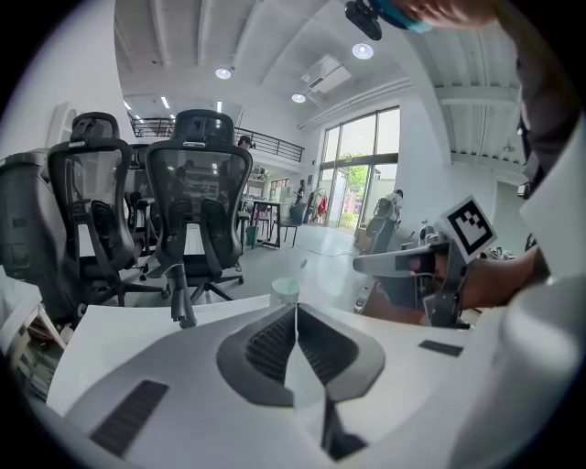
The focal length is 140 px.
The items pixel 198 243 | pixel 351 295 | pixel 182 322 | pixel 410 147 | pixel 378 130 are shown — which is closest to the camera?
pixel 182 322

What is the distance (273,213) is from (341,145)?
421.9 centimetres

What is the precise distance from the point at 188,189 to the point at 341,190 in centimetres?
490.4

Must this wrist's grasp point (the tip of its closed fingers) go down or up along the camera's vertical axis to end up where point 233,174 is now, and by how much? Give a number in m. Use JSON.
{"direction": "up", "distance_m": 0.348}

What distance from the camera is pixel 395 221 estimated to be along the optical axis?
2332mm

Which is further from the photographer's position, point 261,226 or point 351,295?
point 261,226

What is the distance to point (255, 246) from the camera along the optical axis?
216.9cm

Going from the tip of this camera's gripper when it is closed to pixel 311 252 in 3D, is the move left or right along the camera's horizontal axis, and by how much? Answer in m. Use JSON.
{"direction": "right", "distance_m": 0.296}

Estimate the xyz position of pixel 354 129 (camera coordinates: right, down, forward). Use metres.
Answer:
(2.139, -3.801, 3.927)

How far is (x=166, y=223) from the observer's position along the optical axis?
55.2 centimetres

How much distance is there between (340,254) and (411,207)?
2.02 meters

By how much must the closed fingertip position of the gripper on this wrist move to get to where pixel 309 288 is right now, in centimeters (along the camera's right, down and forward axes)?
(14.2, 47.7, 125.0)

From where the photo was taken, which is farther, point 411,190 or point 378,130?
point 378,130

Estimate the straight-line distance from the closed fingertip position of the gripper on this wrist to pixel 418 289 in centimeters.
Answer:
17.7

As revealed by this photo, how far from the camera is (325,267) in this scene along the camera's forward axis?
1923 mm

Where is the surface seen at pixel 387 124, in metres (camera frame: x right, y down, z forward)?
(2.818, -3.406, 2.984)

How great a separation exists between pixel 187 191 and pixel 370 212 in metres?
4.37

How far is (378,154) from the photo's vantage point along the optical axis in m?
3.39

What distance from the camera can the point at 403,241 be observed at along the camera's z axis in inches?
102.98

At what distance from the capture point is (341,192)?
15.405 feet

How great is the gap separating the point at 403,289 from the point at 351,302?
4.145 ft

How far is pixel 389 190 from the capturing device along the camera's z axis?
10.899 feet

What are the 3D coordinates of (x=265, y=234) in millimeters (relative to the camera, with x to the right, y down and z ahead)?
(-576, -33, 2752)

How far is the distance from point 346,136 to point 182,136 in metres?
5.56

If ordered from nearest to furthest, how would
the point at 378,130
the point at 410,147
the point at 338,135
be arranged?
the point at 410,147, the point at 378,130, the point at 338,135

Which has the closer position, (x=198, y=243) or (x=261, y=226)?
(x=198, y=243)

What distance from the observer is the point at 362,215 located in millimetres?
4030
